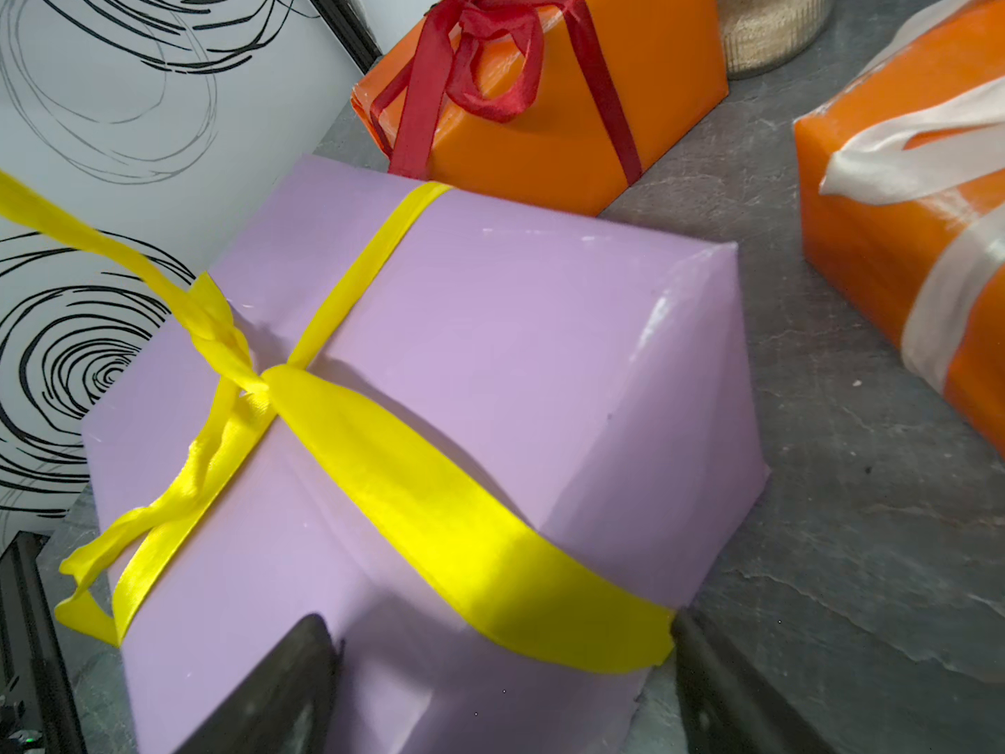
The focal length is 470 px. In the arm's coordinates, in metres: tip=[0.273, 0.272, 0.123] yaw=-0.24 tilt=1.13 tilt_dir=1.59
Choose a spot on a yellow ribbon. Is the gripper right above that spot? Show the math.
Yellow ribbon: pixel (518, 589)
Where the gripper would land: (505, 635)
Error right in the image ≈ 0.008 m
Error up in the image ≈ 0.006 m
Image right, in the arm's axes = (cos(yaw), sin(yaw)) = (cos(-0.24), sin(-0.24)) = (0.971, -0.238)
Image up, in the arm's axes = (-sin(yaw), cos(yaw)) = (0.238, 0.971)
Move = error right × image right + error up × image up = 0.008 × (0.971, -0.238) + 0.006 × (0.238, 0.971) = (0.009, 0.004) m
New position = tip + move = (0.273, 0.272) + (0.009, 0.004) = (0.282, 0.276) m
Distance to move = √(0.009² + 0.004²) = 0.010 m
Lined up (within 0.02 m)? 0.010 < 0.02, so yes
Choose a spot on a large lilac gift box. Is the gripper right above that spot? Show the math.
Large lilac gift box: pixel (546, 336)
Where the gripper would land: (505, 635)
Error right in the image ≈ 0.018 m
Error up in the image ≈ 0.055 m
Image right, in the arm's axes = (cos(yaw), sin(yaw)) = (cos(-0.24), sin(-0.24)) = (0.971, -0.238)
Image up, in the arm's axes = (-sin(yaw), cos(yaw)) = (0.238, 0.971)
Move = error right × image right + error up × image up = 0.018 × (0.971, -0.238) + 0.055 × (0.238, 0.971) = (0.031, 0.049) m
New position = tip + move = (0.273, 0.272) + (0.031, 0.049) = (0.304, 0.321) m
Distance to move = √(0.031² + 0.049²) = 0.058 m
Lined up (within 0.02 m)? 0.058 ≥ 0.02, so no
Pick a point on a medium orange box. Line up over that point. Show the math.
Medium orange box: pixel (546, 162)
Where the gripper would land: (505, 635)
Error right in the image ≈ -0.002 m
Error up in the image ≈ 0.224 m
Image right, in the arm's axes = (cos(yaw), sin(yaw)) = (cos(-0.24), sin(-0.24)) = (0.971, -0.238)
Image up, in the arm's axes = (-sin(yaw), cos(yaw)) = (0.238, 0.971)
Move = error right × image right + error up × image up = -0.002 × (0.971, -0.238) + 0.224 × (0.238, 0.971) = (0.051, 0.218) m
New position = tip + move = (0.273, 0.272) + (0.051, 0.218) = (0.324, 0.490) m
Distance to move = √(0.051² + 0.218²) = 0.224 m
Lined up before the move (within 0.02 m)? 0.224 ≥ 0.02, so no
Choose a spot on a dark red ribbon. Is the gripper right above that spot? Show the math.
Dark red ribbon: pixel (440, 71)
Where the gripper would land: (505, 635)
Error right in the image ≈ -0.033 m
Error up in the image ≈ 0.238 m
Image right, in the arm's axes = (cos(yaw), sin(yaw)) = (cos(-0.24), sin(-0.24)) = (0.971, -0.238)
Image up, in the arm's axes = (-sin(yaw), cos(yaw)) = (0.238, 0.971)
Move = error right × image right + error up × image up = -0.033 × (0.971, -0.238) + 0.238 × (0.238, 0.971) = (0.025, 0.239) m
New position = tip + move = (0.273, 0.272) + (0.025, 0.239) = (0.298, 0.511) m
Distance to move = √(0.025² + 0.239²) = 0.240 m
Lined up (within 0.02 m)? 0.240 ≥ 0.02, so no
